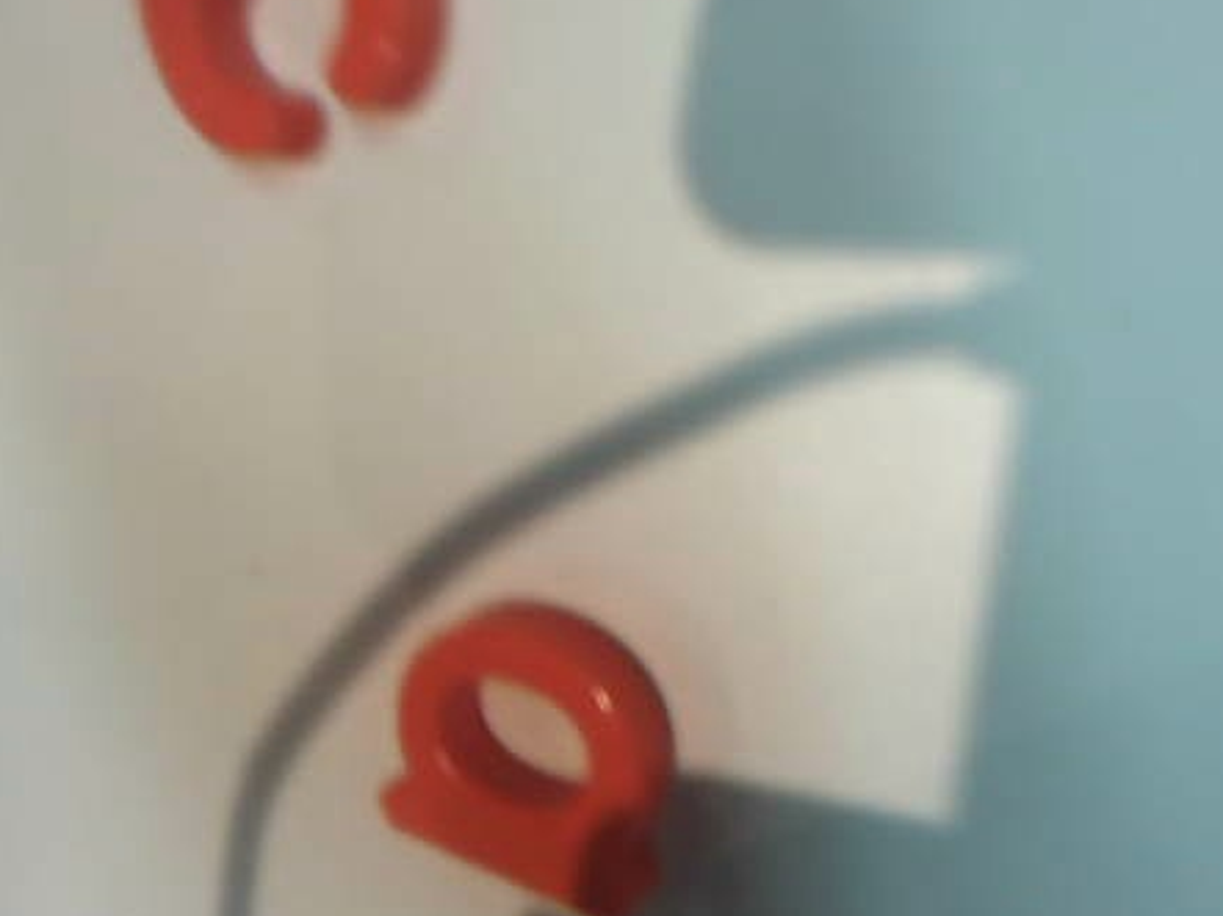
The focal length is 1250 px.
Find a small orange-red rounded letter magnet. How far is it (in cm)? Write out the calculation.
Location: (568, 837)
Endpoints: (401, 684), (661, 800)
Size in pixels = sqrt((661 - 401)^2 + (800 - 684)^2) = 285 px
Physical size: about 2.3 cm
Depth = focal length * physical size / size in pixels = 1250 * 2.3 / 285 = 10.1 cm
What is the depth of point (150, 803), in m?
0.124
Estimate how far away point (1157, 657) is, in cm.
8.2
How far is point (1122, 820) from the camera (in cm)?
8.5
